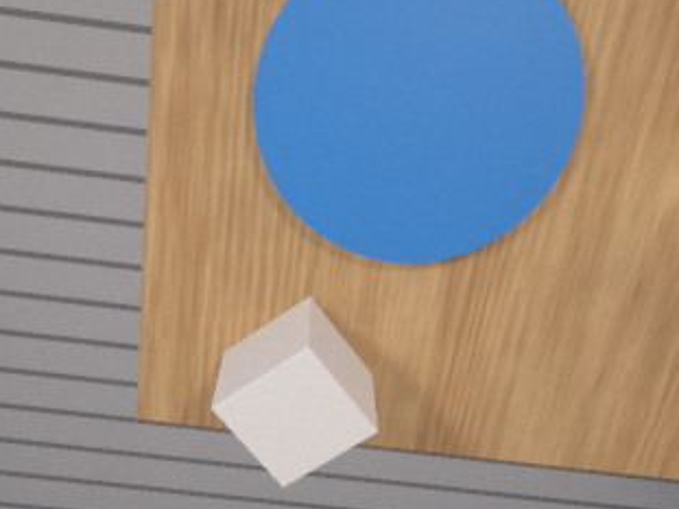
Depth reading at the coaster located at (418, 95)?
Options: 24 centimetres | 171 centimetres | 46 centimetres | 88 centimetres
24 centimetres
Is pixel (660, 494) nearer the camera than pixel (505, 154), or is it the reverse?
Options: pixel (660, 494) | pixel (505, 154)
pixel (505, 154)
Please tell me the depth of the block located at (295, 394) as seen from the camera.
Options: 7 centimetres | 13 centimetres | 4 centimetres | 24 centimetres
24 centimetres
At what distance from the camera does pixel (180, 136) appear?
Options: 24 centimetres | 55 centimetres | 37 centimetres | 16 centimetres
24 centimetres
i need the depth for pixel (197, 97)
Options: 24 centimetres | 4 centimetres | 14 centimetres | 8 centimetres
24 centimetres
